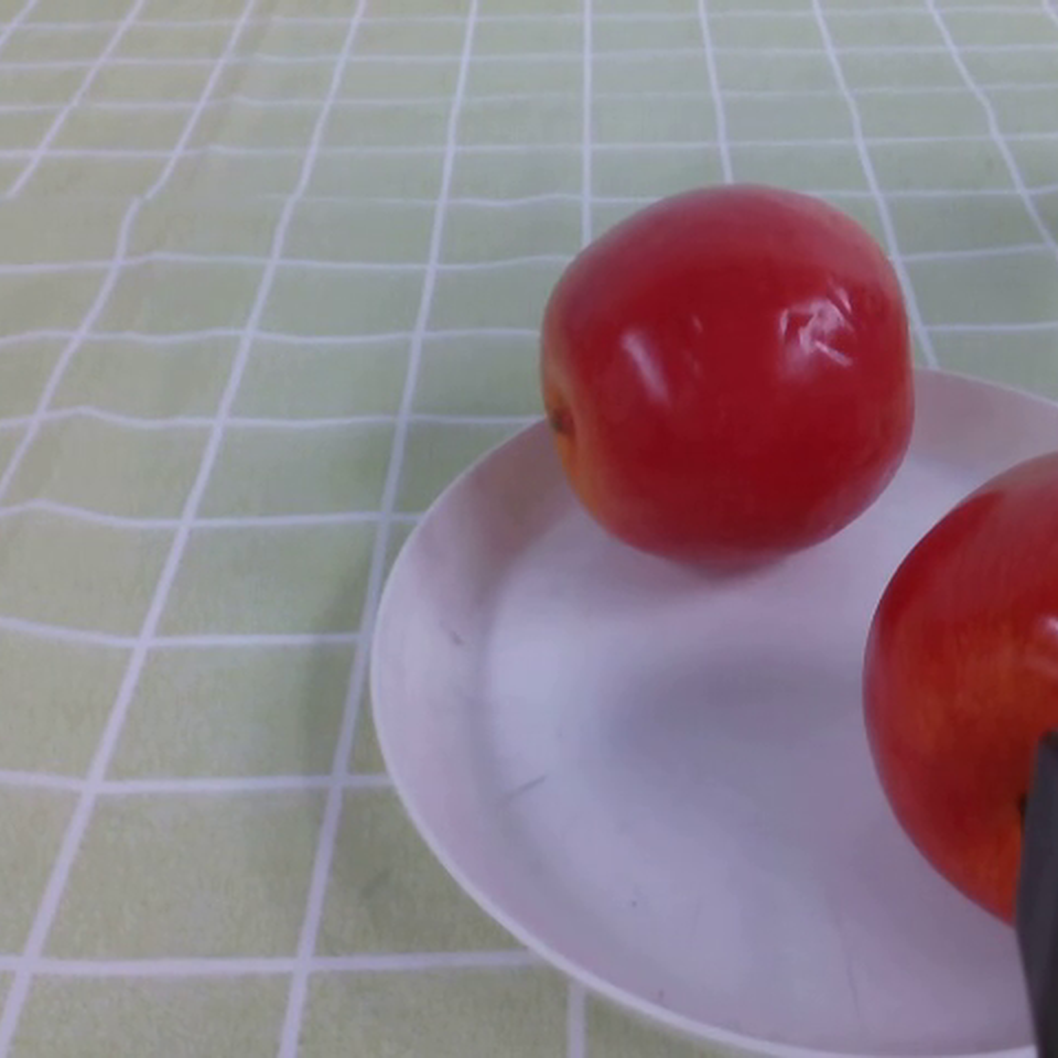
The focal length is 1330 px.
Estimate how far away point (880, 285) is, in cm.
25.9
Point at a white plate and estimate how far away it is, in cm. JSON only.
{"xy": [620, 732], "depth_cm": 27.1}
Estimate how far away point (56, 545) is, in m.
0.320
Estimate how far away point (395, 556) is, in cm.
31.6
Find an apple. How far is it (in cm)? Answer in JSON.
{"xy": [728, 351], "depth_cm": 24.5}
